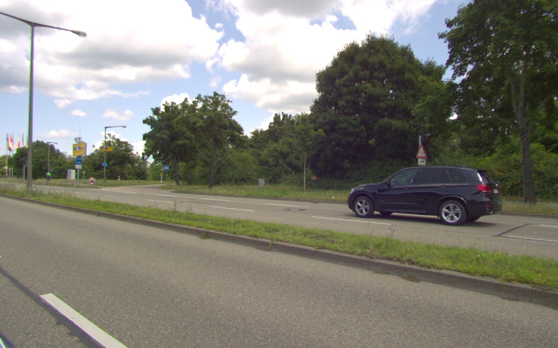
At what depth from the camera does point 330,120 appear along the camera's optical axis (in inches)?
1071

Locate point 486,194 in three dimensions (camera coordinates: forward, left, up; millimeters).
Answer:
(9752, -5668, -531)

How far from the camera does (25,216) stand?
12.8 m

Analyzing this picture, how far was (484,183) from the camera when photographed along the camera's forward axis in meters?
9.86

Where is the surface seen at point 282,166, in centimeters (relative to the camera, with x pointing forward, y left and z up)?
(3681, -38, 79)

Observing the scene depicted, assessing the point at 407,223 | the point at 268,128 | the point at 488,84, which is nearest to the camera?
the point at 407,223

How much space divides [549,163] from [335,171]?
1704 centimetres

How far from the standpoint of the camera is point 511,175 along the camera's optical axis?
948 cm

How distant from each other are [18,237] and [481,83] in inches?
807

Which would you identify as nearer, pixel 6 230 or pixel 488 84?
pixel 6 230

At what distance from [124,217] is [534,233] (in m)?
11.1

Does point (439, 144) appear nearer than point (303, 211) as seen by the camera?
No

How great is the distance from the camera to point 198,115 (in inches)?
1213

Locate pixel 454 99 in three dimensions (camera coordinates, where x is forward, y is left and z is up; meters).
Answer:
(18.24, -9.01, 3.70)

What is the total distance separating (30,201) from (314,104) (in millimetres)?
22119

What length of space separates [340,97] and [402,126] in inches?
240

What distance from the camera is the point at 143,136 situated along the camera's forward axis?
4906cm

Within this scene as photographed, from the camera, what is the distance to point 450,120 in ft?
58.3

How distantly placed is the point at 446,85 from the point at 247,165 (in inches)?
1019

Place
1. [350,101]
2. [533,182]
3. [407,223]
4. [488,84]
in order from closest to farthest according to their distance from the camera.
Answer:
[533,182] < [407,223] < [488,84] < [350,101]

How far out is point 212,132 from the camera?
110 ft

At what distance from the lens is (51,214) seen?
42.8 ft

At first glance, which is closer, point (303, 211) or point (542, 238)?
point (542, 238)
